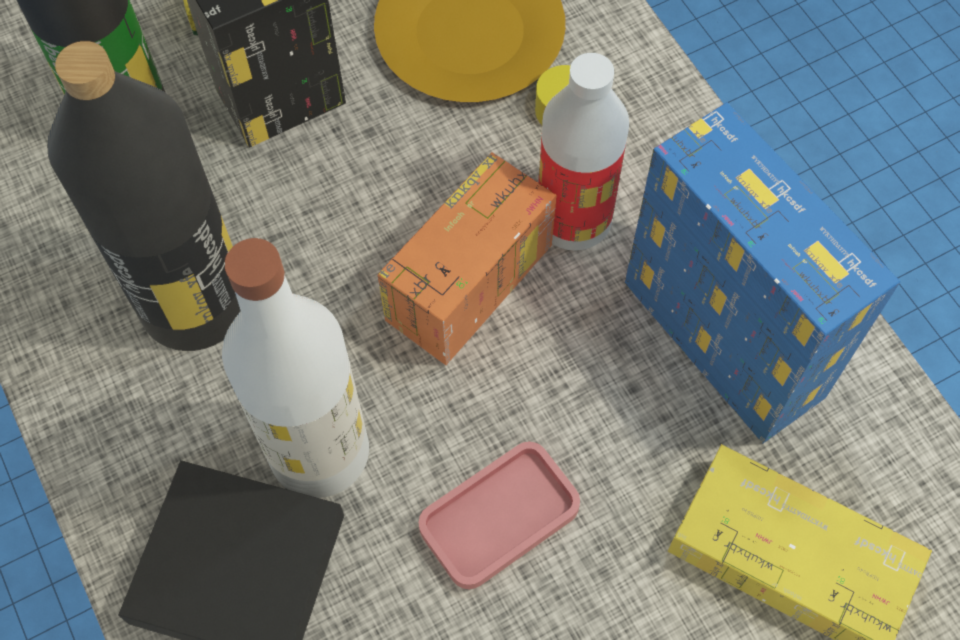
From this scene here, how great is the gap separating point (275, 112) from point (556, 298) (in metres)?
0.280

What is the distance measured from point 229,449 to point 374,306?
15.9 centimetres

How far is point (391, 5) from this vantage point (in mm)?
1127

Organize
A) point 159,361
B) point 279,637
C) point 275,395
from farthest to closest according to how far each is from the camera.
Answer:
point 159,361
point 279,637
point 275,395

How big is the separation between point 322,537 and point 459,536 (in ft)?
0.330

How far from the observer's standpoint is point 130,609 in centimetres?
88.1

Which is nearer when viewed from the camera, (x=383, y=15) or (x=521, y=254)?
(x=521, y=254)

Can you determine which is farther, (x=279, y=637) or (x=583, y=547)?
(x=583, y=547)

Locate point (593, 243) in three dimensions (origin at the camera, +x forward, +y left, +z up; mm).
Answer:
(1032, -92, 62)

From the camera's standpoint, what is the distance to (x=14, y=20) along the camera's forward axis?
1137 mm

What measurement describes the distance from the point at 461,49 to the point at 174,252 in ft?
1.212

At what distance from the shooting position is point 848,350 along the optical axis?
0.877 meters

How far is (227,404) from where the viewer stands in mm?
979

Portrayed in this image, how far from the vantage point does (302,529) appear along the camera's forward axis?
0.905 metres

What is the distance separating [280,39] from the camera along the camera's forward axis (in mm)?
983

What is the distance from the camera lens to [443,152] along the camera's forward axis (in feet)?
3.529

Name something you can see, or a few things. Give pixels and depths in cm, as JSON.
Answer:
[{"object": "tray", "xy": [499, 515], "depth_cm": 93.7}]

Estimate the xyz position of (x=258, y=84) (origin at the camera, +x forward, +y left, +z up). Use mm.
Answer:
(1014, 176, 187)
